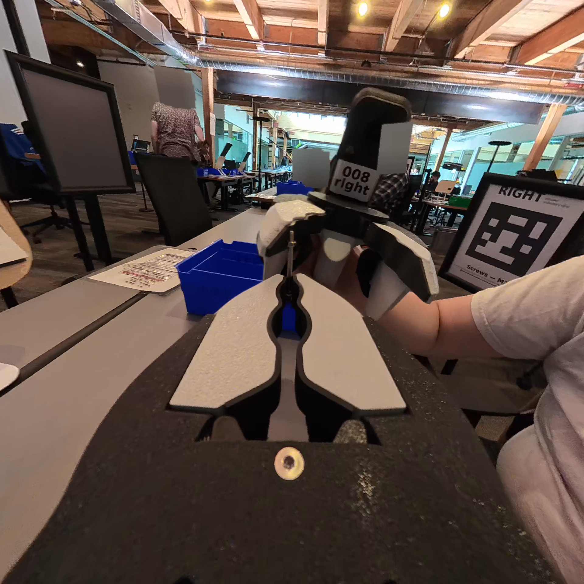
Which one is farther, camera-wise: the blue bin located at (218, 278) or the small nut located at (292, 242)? blue bin
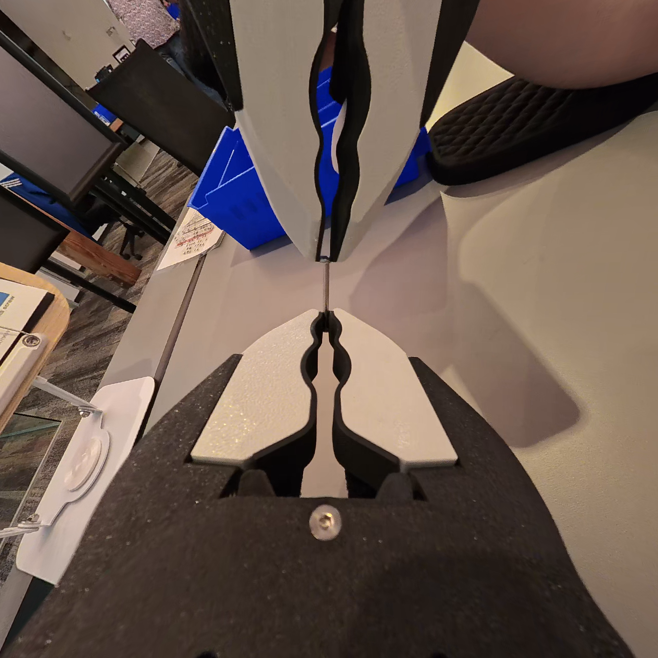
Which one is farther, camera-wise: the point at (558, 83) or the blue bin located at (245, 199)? blue bin located at (245, 199)
